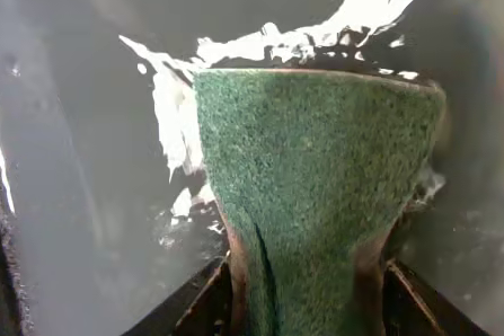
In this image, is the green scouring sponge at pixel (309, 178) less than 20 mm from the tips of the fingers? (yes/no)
No
